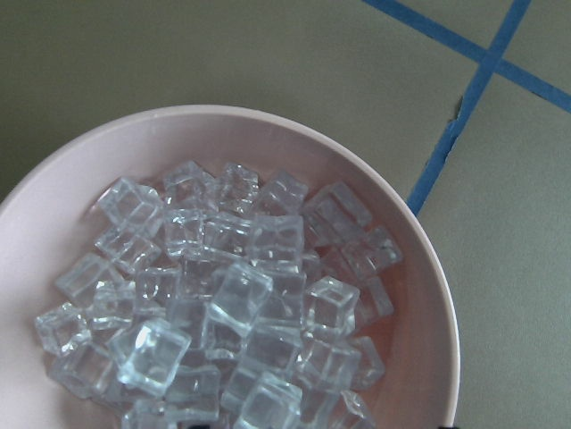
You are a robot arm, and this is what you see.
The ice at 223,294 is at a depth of 7 in.
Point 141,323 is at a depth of 8 in.
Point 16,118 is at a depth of 10 in.
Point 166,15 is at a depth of 10 in.
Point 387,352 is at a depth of 8 in.
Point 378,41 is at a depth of 10 in.
